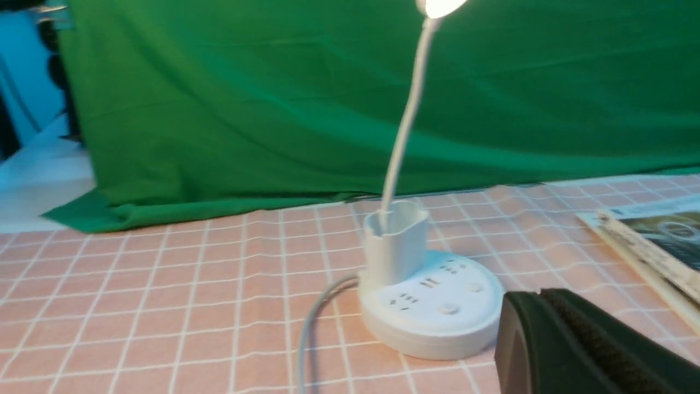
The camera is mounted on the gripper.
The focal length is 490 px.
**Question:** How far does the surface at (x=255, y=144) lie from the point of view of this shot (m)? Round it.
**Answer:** Close to 0.67 m.

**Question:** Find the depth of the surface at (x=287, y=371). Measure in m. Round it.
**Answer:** That's 0.42 m.

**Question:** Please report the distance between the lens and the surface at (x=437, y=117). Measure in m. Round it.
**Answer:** Looks like 0.68 m.

